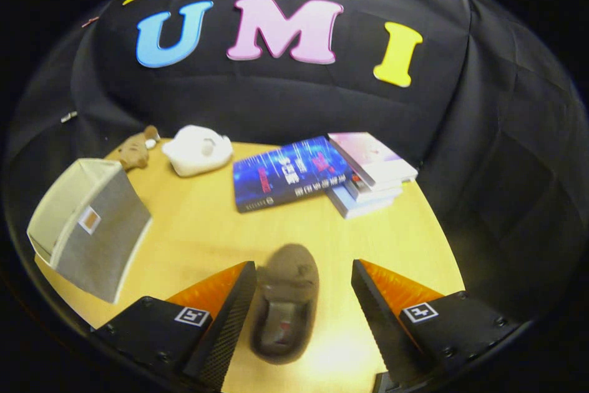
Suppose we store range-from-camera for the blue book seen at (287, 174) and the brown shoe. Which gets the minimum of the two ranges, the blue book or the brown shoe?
the brown shoe

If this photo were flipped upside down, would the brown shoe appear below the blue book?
no

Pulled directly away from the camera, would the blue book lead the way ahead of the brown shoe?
yes

